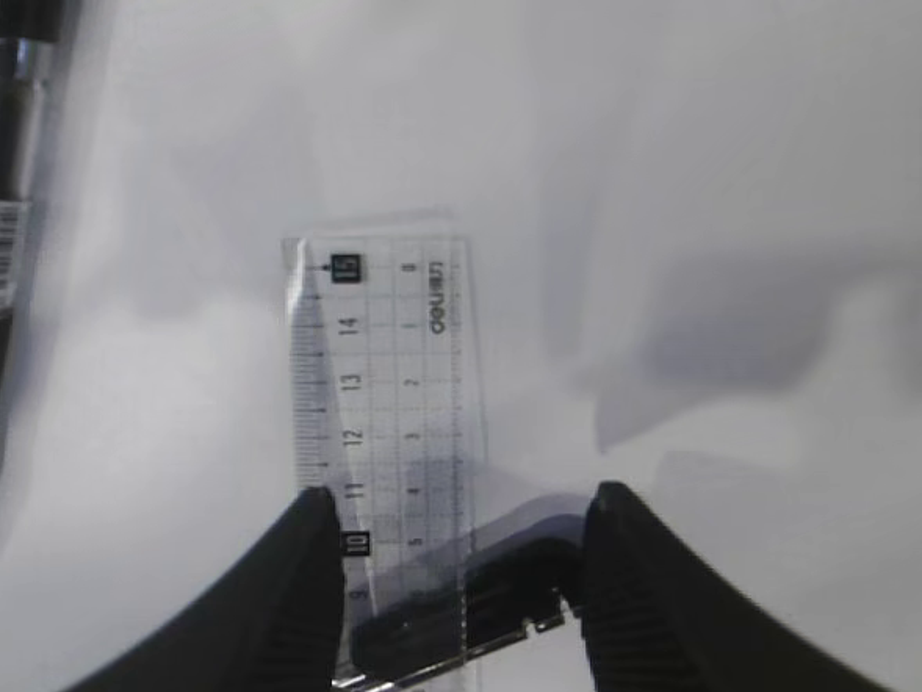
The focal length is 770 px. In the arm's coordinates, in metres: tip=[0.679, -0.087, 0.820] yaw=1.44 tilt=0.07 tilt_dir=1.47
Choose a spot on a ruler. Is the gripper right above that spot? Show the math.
Ruler: at (381, 423)
Going straight down, the gripper lands at: (448, 427)
Gap right in the image ≈ -0.012 m
Gap up in the image ≈ 0.001 m
Image right, in the arm's axes = (cos(yaw), sin(yaw)) = (cos(1.44), sin(1.44)) = (0.130, 0.991)
Image up, in the arm's axes = (-sin(yaw), cos(yaw)) = (-0.991, 0.130)
Move = gap right × image right + gap up × image up = -0.012 × (0.130, 0.991) + 0.001 × (-0.991, 0.130) = (-0.003, -0.012) m
Goal = tip + move = (0.679, -0.087) + (-0.003, -0.012) = (0.676, -0.099) m
Distance to move = √((-0.003)² + (-0.012)²) = 0.012 m
Lined up (within 0.02 m)? 0.012 < 0.02, so yes
